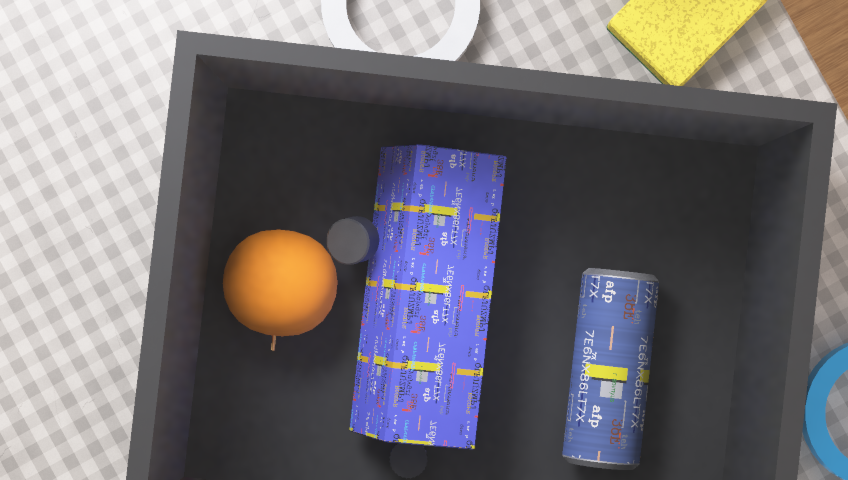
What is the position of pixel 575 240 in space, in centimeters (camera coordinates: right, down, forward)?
(10.6, 0.0, 154.4)

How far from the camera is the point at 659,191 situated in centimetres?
154.5

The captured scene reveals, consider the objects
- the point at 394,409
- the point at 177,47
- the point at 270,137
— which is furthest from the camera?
the point at 270,137

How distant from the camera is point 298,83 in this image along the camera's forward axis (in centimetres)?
145.2

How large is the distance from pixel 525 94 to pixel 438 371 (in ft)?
0.703

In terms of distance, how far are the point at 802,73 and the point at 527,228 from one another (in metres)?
0.222

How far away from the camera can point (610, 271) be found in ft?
4.904

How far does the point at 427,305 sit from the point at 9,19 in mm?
365

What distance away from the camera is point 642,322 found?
1.495 m

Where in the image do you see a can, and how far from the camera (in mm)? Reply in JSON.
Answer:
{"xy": [610, 369], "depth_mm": 1489}

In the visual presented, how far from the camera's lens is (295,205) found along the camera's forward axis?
5.066 ft

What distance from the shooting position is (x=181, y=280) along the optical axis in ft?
4.546

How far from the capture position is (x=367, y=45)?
1.550 metres

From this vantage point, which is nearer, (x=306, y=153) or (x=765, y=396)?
(x=765, y=396)

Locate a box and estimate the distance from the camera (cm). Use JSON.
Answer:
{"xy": [428, 296], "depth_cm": 145.9}

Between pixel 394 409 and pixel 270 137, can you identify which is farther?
pixel 270 137

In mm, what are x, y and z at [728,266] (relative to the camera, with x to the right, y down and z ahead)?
(213, 19, 1543)

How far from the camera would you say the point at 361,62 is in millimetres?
1329

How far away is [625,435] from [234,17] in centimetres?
39.9
